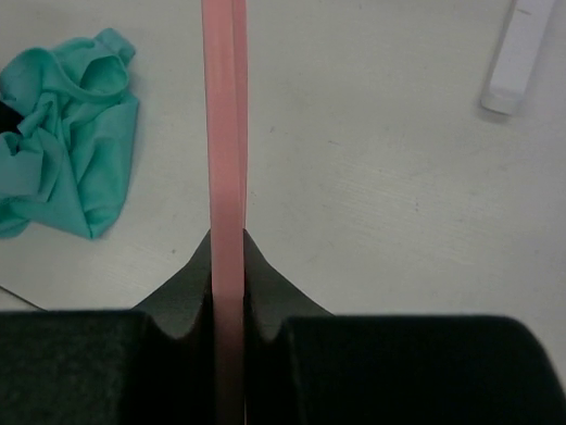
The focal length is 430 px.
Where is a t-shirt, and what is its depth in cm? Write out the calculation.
Location: (62, 157)
Edges: (37, 222), (39, 48)
Apparent size = √((39 − 37)² + (222 − 48)²) = 174 px
Real size ≈ 18.8 cm
Depth = focal length × real size / apparent size = 430 × 18.8 / 174 = 46.5 cm
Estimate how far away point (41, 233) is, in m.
0.487
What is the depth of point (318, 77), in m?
0.441
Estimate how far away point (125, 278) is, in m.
0.451
